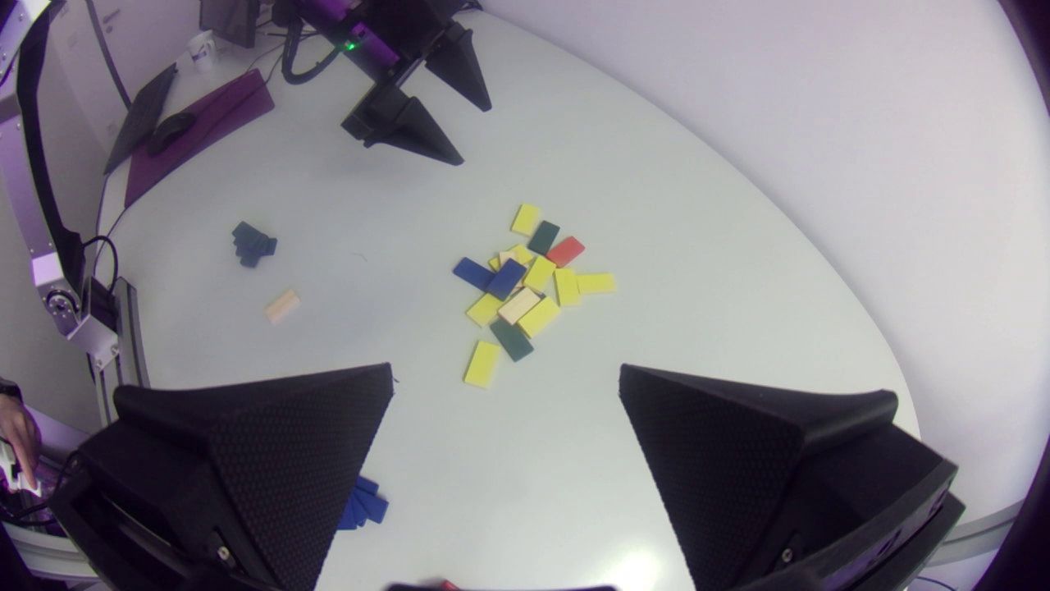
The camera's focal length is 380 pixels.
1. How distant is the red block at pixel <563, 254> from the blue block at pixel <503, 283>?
The straight-line distance between the blue block at pixel <503, 283> and the red block at pixel <563, 254> is 78 mm.
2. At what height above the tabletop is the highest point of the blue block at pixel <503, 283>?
Measured up from the tabletop, the highest point of the blue block at pixel <503, 283> is at 15 mm.
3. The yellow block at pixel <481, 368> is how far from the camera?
The range from the camera to the yellow block at pixel <481, 368> is 324 mm.
